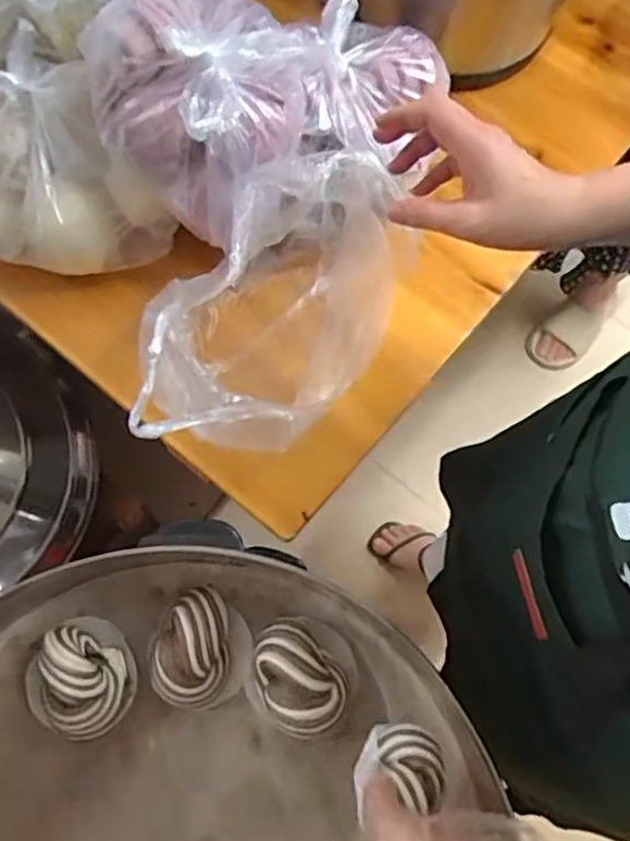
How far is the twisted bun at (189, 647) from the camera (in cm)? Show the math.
Endpoints: (191, 589), (191, 708)
True size ≈ 10.2 cm
Size in pixels = 708 − 589 = 119 px
Focal length ≈ 690 px
Distance from the camera = focal length × true size ÷ size in pixels = 690 × 10.2 ÷ 119 = 59.1 cm
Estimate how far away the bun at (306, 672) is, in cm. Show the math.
Endpoints: (257, 639), (336, 725)
True size ≈ 9.8 cm
Size in pixels = √((336 − 257)² + (725 − 639)²) = 117 px
Distance from the camera = focal length × true size ÷ size in pixels = 690 × 9.8 ÷ 117 = 57.8 cm
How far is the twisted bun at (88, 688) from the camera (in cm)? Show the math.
Endpoints: (33, 658), (130, 706)
True size ≈ 9.2 cm
Size in pixels = √((130 − 33)² + (706 − 658)²) = 108 px
Distance from the camera = focal length × true size ÷ size in pixels = 690 × 9.2 ÷ 108 = 58.8 cm
